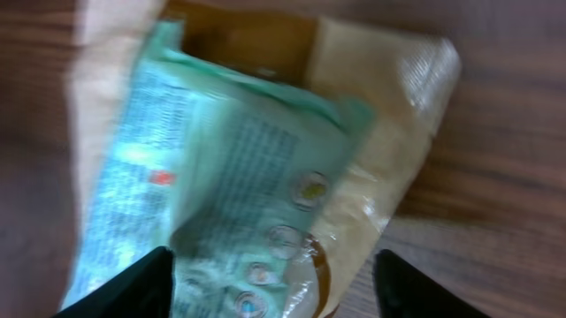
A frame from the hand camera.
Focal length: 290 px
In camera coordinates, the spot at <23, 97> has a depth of 174 mm.
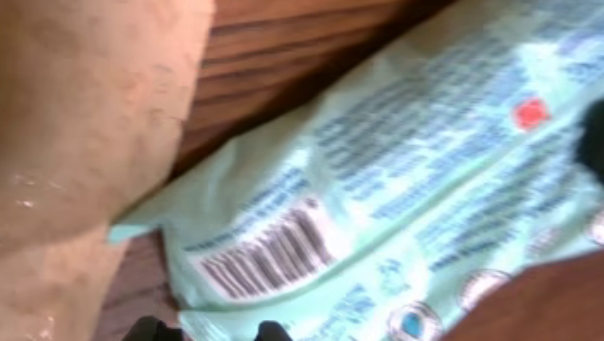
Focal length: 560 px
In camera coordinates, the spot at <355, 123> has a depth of 111 mm.
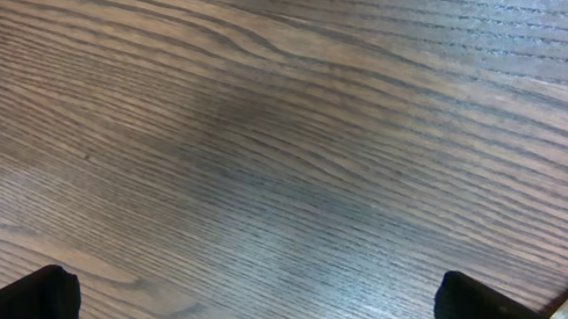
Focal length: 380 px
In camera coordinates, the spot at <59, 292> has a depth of 87 mm.
